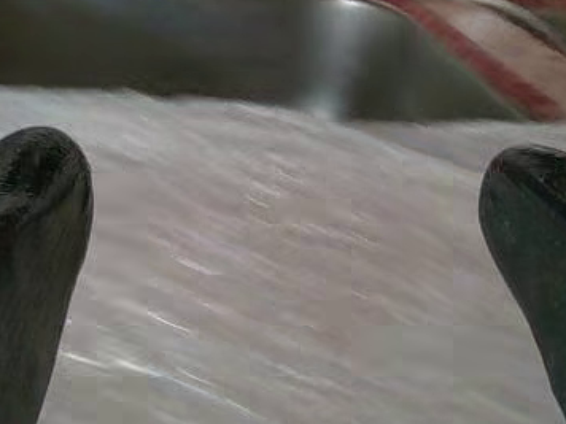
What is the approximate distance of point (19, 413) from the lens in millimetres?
77

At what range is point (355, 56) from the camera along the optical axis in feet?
2.007

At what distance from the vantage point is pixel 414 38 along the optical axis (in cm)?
55.2

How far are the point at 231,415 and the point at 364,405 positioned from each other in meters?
0.035

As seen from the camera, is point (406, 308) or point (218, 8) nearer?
point (406, 308)

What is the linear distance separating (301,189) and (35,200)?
0.506 ft

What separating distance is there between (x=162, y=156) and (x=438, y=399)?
12.2cm

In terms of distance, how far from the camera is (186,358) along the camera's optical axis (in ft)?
0.560

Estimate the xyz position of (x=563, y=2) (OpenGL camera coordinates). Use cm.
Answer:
(30.2, 22.7, -68.2)

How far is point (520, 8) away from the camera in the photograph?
63.0cm

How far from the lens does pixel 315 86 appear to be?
63.9 centimetres

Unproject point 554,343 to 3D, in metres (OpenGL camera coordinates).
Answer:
(0.035, -0.017, -0.087)

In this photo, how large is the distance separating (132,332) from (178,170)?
7.1cm

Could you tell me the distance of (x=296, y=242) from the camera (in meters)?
0.206

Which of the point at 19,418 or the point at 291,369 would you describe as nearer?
the point at 19,418

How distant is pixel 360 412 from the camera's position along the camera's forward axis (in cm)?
17.2

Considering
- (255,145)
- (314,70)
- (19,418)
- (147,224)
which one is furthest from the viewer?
(314,70)

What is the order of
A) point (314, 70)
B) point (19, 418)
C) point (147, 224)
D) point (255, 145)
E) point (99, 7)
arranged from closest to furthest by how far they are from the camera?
point (19, 418)
point (147, 224)
point (255, 145)
point (99, 7)
point (314, 70)

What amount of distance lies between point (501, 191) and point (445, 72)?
0.435 meters

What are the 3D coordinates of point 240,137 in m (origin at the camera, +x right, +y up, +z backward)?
(-0.017, 0.030, -0.251)

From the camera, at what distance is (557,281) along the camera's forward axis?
86 millimetres

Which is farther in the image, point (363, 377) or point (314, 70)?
point (314, 70)
